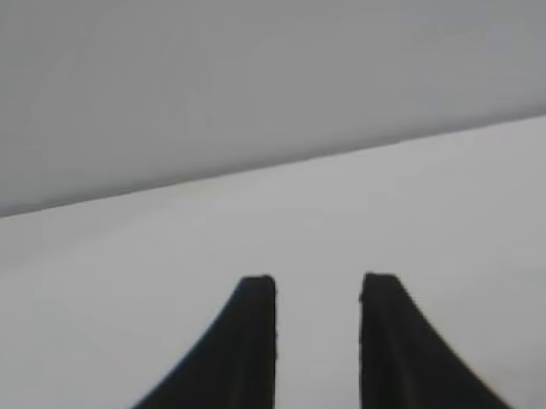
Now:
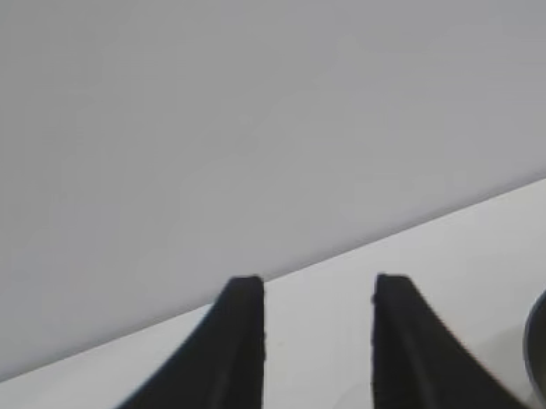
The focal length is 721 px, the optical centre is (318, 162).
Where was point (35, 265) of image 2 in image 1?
[122, 36]
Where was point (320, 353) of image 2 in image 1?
[486, 213]
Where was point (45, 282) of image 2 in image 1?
[133, 62]
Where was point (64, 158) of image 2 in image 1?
out of view
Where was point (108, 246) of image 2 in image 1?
[220, 25]
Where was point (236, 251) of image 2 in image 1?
[386, 61]
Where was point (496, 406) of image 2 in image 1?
on the gripper
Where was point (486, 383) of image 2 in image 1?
on the gripper
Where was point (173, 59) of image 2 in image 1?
out of view
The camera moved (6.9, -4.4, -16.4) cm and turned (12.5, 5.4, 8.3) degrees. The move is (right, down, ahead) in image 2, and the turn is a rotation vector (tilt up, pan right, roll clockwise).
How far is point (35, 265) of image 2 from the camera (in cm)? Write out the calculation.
Same point in image 1: (122, 36)
Lens distortion: small
Without the rotation = (122, 36) rotated by (-12.5, -5.4, -8.3) degrees = (44, 228)
Parallax in y = 228 - 265 = -37 px
Pixels from centre = 228 - 162 = 66 px
Depth = (focal length × move down - pixels from centre × move ahead) / parallax = (721 × (-4.4) - 66 × (-16.4)) / (-37) = (-3172.4 - (-1082.4)) / (-37) = -2090 / (-37) = 56.5 cm
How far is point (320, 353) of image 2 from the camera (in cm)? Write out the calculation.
Same point in image 1: (486, 213)
Lens distortion: small
Without the rotation = (486, 213) rotated by (-12.5, -5.4, -8.3) degrees = (438, 352)
Parallax in x = 438 - 320 = 118 px
Pixels from centre = 438 - 318 = 120 px
Depth = (focal length × move right - pixels from centre × move ahead) / parallax = (721 × 6.9 - 120 × (-16.4)) / 118 = (4974.9 - (-1968)) / 118 = 6942.9 / 118 = 58.8 cm
